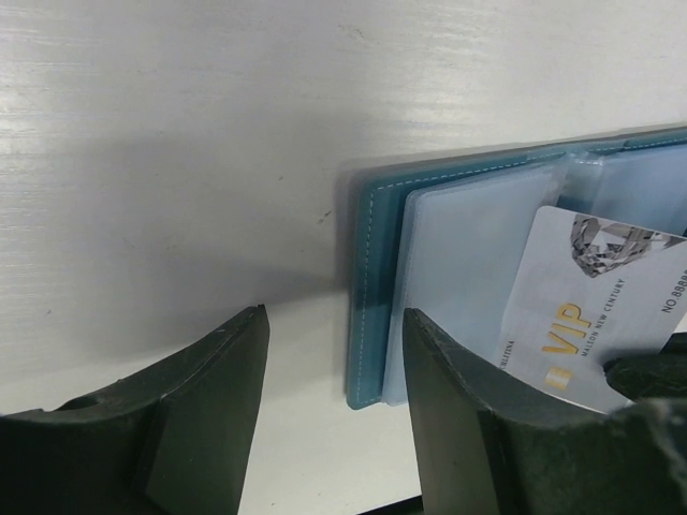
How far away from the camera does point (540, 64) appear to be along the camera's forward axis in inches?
5.36

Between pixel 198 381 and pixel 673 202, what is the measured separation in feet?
0.62

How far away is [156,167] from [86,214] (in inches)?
0.81

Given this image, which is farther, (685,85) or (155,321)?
(685,85)

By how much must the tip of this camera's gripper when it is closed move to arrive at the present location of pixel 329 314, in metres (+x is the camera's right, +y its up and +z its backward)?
(-0.002, -0.002, -0.013)

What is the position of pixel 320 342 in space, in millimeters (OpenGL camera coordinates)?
(-8, -31, -169)

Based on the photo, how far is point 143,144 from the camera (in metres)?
0.11

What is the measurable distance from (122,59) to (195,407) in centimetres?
7.3

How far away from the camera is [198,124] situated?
0.365 ft

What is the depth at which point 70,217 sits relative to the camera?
0.370 feet

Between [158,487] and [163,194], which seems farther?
[163,194]

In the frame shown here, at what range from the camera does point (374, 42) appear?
0.378 ft

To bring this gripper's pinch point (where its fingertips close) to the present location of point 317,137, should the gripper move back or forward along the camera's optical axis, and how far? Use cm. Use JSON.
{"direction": "back", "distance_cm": 2.5}

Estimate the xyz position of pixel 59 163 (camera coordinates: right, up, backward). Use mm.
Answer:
(-64, 21, -105)

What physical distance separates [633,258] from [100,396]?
159 millimetres

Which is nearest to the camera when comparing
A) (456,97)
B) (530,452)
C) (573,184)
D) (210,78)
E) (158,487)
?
(530,452)

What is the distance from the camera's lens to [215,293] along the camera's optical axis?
14.0cm

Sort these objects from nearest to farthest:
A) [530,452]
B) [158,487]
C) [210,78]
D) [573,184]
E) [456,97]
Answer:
1. [530,452]
2. [158,487]
3. [210,78]
4. [456,97]
5. [573,184]

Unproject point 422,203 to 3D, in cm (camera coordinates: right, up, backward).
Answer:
(2.3, 1.6, -13.8)

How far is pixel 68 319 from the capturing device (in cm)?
12.7

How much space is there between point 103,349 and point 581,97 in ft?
0.55

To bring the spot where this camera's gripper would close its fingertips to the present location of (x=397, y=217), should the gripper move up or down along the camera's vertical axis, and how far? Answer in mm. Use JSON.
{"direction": "up", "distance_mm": 31}

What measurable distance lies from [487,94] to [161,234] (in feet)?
0.33

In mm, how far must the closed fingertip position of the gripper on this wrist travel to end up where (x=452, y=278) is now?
42

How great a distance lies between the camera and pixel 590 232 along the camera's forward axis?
156mm

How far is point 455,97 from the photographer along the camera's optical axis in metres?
0.13
